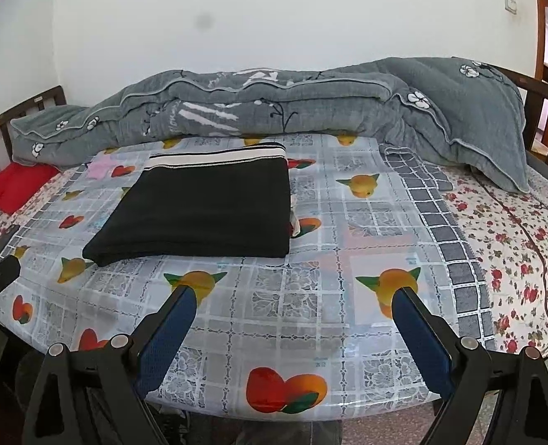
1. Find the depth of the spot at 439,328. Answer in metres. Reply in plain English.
In this image, the depth of the spot at 439,328 is roughly 0.072 metres.
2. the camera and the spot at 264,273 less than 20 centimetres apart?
no
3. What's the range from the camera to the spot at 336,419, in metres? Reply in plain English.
In this image, the depth of the spot at 336,419 is roughly 0.208 metres.
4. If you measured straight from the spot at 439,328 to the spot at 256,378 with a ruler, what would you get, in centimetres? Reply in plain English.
The spot at 439,328 and the spot at 256,378 sit about 21.3 centimetres from each other.
